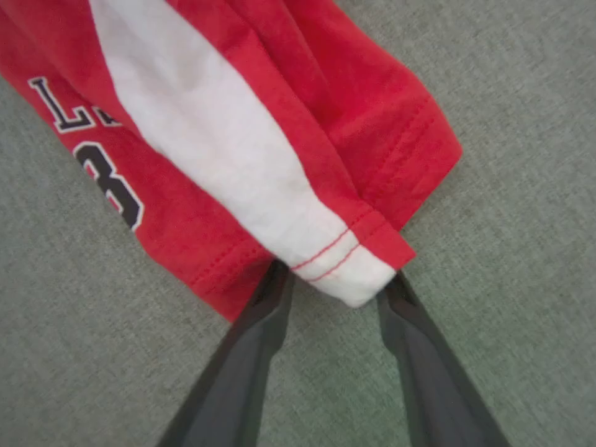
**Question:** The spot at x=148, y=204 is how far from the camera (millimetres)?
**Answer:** ~106 mm.

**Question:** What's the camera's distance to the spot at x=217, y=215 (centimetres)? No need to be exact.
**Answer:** ~11 cm.

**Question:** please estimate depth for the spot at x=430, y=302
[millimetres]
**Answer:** ~105 mm.

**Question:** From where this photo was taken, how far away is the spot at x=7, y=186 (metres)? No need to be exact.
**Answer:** ~0.12 m.

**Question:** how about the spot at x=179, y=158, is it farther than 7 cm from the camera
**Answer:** Yes.

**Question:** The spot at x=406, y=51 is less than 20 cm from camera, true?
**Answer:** Yes.

